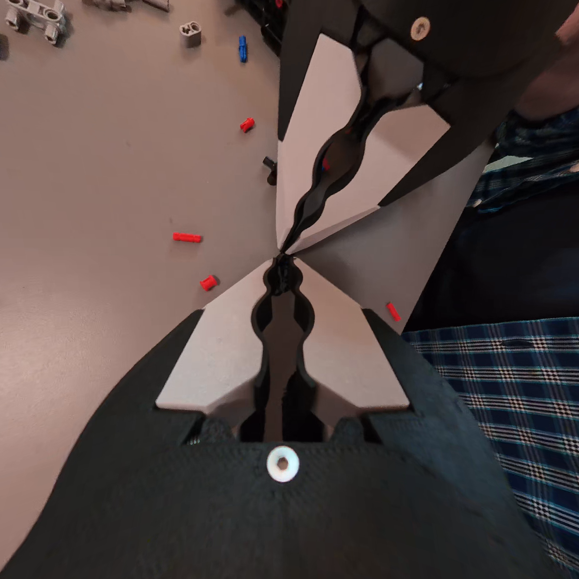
Is it the case that the spot at (x=6, y=365) lies farther from the camera than the spot at (x=203, y=81)? Return a boolean.
false
Is it the case that the spot at (x=2, y=503) lies farther from the camera than the spot at (x=271, y=0)? Return a boolean.
false
What's the 3D distance the spot at (x=549, y=485) to the spot at (x=271, y=0) in inches?
approximately 14.3 inches
Calculate the distance from the spot at (x=283, y=277) to the spot at (x=6, y=365). (in inches)
approximately 5.6 inches
Is distance camera to the spot at (x=283, y=277) smaller than 3 inches? Return a boolean.
false
